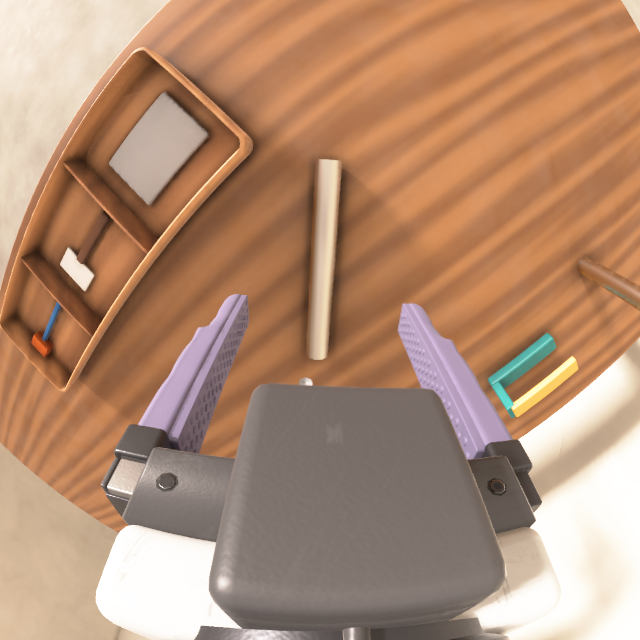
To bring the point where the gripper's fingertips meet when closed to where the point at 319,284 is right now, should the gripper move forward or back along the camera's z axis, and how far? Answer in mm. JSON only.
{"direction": "forward", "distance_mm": 88}

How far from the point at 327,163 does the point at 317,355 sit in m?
0.16

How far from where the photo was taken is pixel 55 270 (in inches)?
10.35

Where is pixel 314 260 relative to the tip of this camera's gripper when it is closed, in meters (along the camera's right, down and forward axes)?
(-0.007, -0.043, 0.081)

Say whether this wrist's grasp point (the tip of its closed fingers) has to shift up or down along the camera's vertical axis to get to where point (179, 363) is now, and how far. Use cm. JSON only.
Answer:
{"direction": "down", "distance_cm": 1.9}

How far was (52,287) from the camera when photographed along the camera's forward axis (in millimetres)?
249

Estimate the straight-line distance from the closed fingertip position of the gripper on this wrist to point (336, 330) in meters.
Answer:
0.13

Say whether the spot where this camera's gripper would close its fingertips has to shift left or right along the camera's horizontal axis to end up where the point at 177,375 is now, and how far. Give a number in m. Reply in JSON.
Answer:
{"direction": "left", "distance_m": 0.050}

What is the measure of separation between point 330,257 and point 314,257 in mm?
13

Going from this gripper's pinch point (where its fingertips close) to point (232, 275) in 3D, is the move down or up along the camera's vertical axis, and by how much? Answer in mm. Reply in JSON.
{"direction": "up", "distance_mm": 35}

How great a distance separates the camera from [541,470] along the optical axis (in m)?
0.71

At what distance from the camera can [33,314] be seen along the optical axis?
0.29 metres

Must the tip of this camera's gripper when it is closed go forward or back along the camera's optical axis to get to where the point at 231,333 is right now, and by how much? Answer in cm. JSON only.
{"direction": "back", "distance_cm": 3.8}

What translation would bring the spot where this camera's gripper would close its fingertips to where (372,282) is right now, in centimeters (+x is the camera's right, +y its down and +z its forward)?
(4.3, -2.9, 10.8)

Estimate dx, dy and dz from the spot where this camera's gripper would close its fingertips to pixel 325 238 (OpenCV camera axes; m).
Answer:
(0.002, -0.058, 0.071)

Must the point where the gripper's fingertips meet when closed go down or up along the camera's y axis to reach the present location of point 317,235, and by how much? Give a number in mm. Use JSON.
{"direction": "up", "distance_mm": 61}

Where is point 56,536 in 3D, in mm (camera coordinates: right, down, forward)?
(-1943, 1597, 1407)

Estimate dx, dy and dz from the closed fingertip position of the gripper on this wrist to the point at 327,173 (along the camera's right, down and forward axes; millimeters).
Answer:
(3, -103, 48)

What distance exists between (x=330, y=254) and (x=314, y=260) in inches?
0.53

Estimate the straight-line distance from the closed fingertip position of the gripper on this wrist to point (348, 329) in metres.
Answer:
0.13
